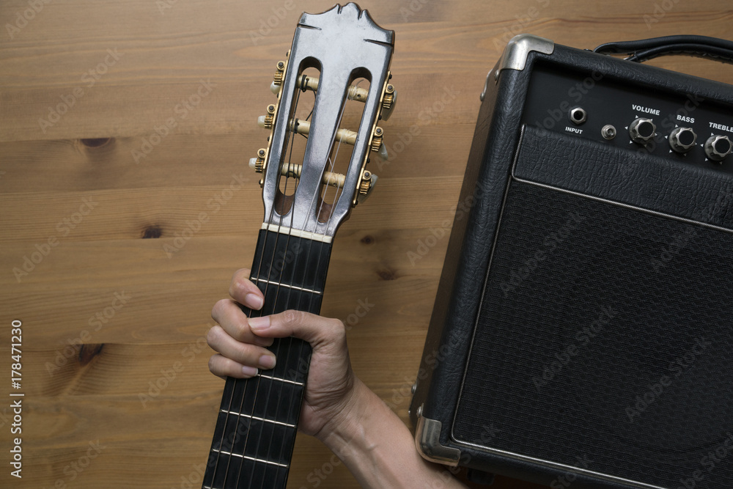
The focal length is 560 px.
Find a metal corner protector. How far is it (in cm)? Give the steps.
Location: (519, 54)
Edge pixels: (481, 92), (545, 37)
Apparent size = √((545 − 481)² + (92 − 37)²) = 84 px
Actual size ≈ 5.3 cm
Distance = focal length × actual size ÷ apparent size = 560 × 5.3 ÷ 84 = 35.3 cm
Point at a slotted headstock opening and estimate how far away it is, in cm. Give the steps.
Location: (343, 143)
Edge pixels: (322, 222), (363, 70)
Apparent size = √((363 − 322)² + (222 − 70)²) = 157 px
Actual size ≈ 10.9 cm
Distance = focal length × actual size ÷ apparent size = 560 × 10.9 ÷ 157 = 38.9 cm
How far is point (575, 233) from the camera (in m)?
0.344
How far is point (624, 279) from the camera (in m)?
0.347
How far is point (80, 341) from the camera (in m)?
0.491
